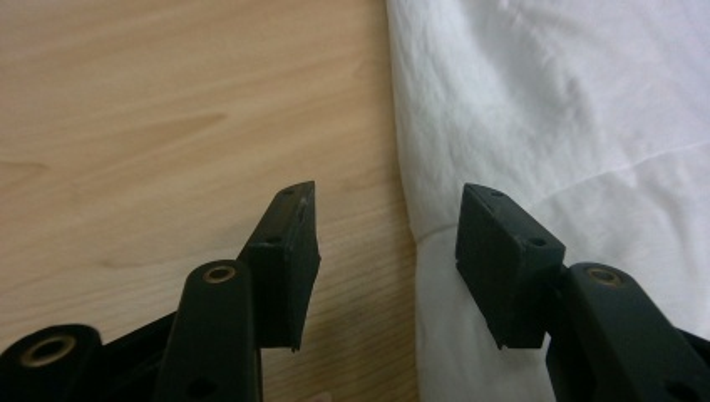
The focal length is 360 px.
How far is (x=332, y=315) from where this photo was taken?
12.4 centimetres

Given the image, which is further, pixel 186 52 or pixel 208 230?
pixel 186 52

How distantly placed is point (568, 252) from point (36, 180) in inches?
8.14

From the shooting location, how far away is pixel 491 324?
0.281 ft

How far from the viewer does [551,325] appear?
0.075 meters

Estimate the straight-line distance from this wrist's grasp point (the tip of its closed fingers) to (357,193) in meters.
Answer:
0.037

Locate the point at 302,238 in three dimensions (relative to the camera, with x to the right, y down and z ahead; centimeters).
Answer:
(-1.3, 0.9, 8.7)

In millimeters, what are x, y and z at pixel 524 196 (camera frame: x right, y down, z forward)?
(69, -2, 148)

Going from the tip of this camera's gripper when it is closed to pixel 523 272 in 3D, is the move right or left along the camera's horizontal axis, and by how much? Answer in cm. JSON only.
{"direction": "right", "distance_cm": 2.5}

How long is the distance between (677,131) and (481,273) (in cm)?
14.3

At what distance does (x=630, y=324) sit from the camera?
5.7cm

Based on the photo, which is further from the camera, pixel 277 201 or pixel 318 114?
pixel 318 114

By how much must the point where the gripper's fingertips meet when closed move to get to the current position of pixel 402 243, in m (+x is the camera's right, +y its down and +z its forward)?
(0.008, 0.009, 0.024)

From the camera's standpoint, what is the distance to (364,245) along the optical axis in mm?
137

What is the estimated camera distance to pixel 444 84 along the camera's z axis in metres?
0.173

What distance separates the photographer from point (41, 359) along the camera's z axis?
53mm

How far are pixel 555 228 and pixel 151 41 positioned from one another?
209 mm

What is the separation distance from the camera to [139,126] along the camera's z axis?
159mm

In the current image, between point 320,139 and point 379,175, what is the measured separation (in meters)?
0.031

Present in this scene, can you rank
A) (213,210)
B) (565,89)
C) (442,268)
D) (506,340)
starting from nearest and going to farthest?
1. (506,340)
2. (442,268)
3. (213,210)
4. (565,89)

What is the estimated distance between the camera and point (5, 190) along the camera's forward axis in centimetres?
14.1

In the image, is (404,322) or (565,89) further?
(565,89)

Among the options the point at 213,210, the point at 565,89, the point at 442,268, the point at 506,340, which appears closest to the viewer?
the point at 506,340

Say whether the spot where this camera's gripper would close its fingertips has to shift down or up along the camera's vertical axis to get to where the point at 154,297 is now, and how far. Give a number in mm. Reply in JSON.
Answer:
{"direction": "down", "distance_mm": 25}

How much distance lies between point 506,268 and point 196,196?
11.6 cm

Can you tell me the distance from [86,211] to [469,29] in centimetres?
19.6

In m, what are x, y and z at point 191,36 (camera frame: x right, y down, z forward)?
(-0.085, -0.086, 0.187)
